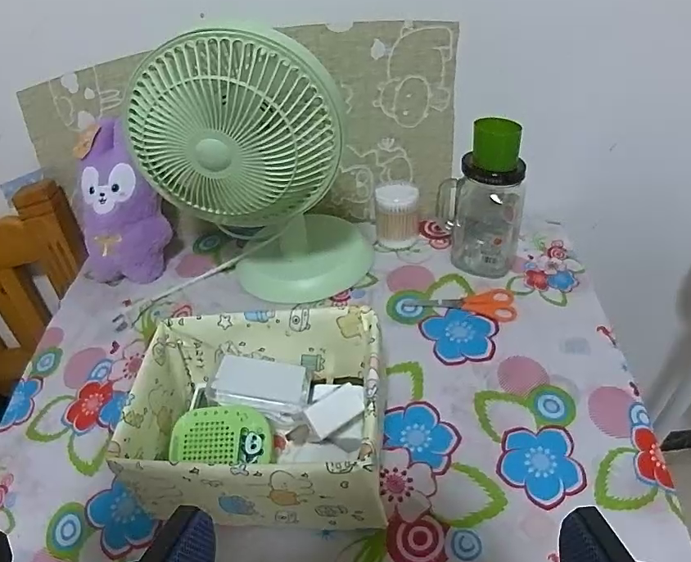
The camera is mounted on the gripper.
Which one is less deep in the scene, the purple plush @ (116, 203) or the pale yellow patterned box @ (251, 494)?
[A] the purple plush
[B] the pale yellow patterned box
[B]
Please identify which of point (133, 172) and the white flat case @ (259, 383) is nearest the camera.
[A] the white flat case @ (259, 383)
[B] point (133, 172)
[A]
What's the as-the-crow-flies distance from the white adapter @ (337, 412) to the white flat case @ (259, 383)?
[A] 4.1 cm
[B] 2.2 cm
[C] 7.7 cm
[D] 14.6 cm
[C]
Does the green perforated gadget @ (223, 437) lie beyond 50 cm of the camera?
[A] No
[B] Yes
[A]
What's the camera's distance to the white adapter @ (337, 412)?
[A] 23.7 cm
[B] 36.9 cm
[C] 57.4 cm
[B]
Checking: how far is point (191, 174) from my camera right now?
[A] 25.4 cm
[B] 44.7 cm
[B]
